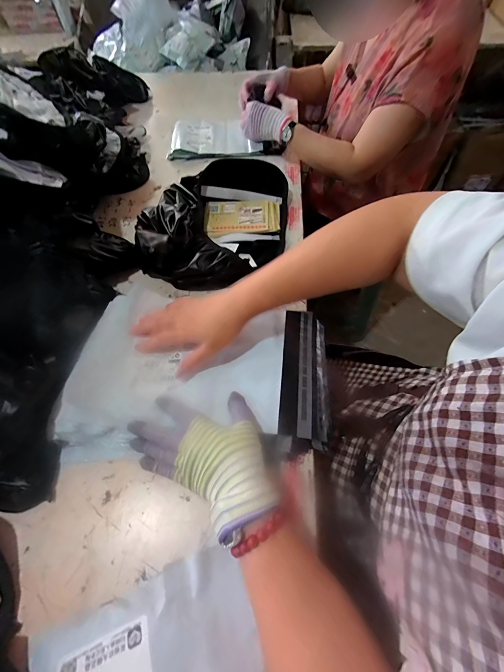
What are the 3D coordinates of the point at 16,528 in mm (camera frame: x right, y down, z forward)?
(-276, 226, 321)

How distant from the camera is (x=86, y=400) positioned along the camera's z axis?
1.166 ft

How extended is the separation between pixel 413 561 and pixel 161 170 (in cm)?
89.0

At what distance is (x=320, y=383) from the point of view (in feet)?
1.33

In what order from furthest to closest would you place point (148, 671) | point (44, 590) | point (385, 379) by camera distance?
point (385, 379)
point (44, 590)
point (148, 671)

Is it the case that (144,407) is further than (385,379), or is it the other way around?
(385,379)

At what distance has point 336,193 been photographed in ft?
2.80

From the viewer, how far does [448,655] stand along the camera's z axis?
0.19 metres

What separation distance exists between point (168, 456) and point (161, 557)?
10.2cm

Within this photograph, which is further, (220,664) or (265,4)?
(265,4)

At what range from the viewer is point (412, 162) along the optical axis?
740 mm

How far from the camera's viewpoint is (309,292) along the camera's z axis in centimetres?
36.9

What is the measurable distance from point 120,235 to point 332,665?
0.71 meters

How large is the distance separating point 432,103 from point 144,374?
0.72m

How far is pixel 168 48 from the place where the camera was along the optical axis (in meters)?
1.23

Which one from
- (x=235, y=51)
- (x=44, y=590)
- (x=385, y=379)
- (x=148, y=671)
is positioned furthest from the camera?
(x=235, y=51)

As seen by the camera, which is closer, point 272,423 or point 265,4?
point 272,423

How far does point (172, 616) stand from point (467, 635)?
0.777ft

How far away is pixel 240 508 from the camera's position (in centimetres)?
26.0

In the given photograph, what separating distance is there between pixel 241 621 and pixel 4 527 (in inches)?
11.44

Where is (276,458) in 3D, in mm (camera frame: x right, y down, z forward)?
(30, 149, 335)

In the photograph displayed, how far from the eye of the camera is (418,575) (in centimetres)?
22.8

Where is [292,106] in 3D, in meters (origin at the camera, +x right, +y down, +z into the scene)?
(0.130, -0.739, 0.885)
